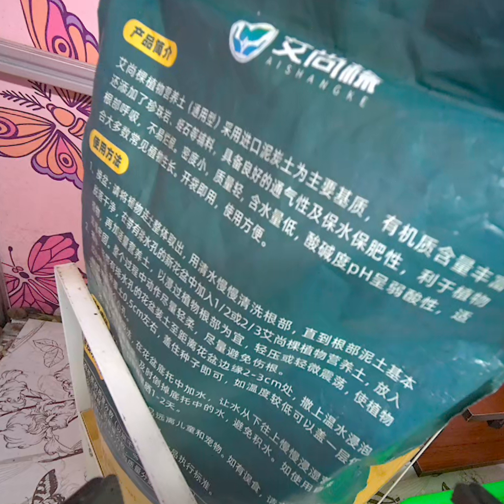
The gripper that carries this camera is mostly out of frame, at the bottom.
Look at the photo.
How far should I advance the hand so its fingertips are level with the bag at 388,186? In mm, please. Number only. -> 35
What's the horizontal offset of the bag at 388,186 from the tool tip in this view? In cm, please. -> right by 2.7
